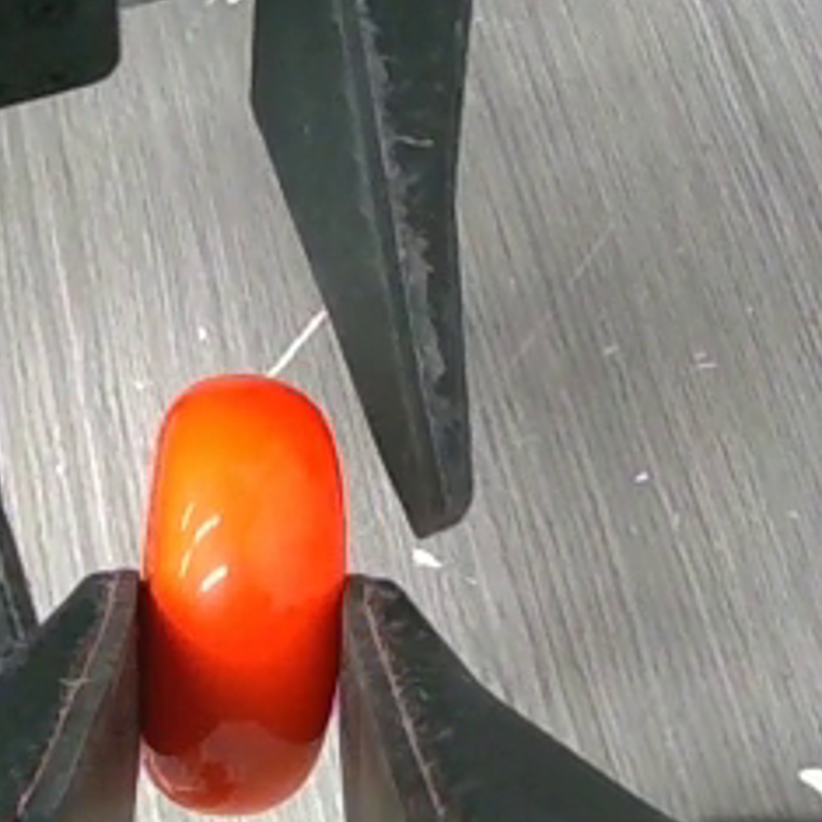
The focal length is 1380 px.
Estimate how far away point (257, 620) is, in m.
0.133
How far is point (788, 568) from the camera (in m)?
0.325
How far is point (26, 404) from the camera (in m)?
0.401
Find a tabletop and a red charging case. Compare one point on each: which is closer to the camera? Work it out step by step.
Tabletop: at (806, 358), depth ≈ 33.7 cm
Red charging case: at (239, 592), depth ≈ 13.3 cm
Compare the depths: 13.3 < 33.7
Answer: red charging case
